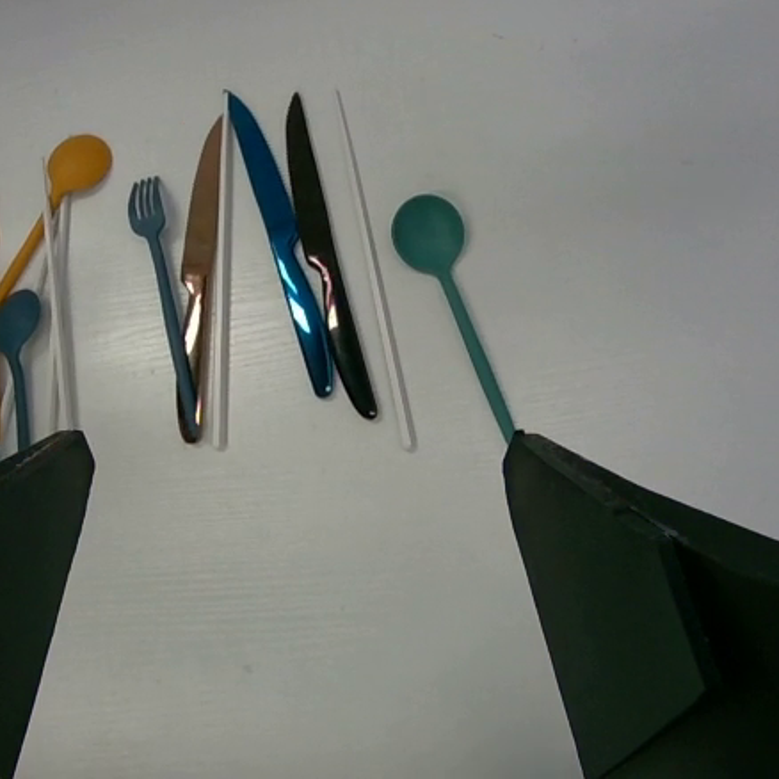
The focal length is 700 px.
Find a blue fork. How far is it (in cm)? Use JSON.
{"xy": [146, 208], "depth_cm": 44.8}
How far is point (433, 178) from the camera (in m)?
0.428
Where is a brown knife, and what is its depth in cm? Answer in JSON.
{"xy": [198, 262], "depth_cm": 44.4}
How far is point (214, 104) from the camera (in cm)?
46.7
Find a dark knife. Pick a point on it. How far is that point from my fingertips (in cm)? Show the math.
Where the fingertips would meet: pixel (292, 447), depth: about 14.9 cm
Dark knife: pixel (312, 217), depth: about 43.5 cm
Forward = object depth - fingertip depth = 43.5 - 14.9 = 28.6 cm
Right of the fingertips: about 1.2 cm
Down from the fingertips: about -10.2 cm
Straight-line distance = sqrt(forward^2 + right^2 + down^2) = sqrt(28.6^2 + 1.2^2 + (-10.2)^2) = 30.4 cm
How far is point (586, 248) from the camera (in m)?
0.402
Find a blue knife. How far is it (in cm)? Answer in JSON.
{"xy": [273, 200], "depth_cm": 44.2}
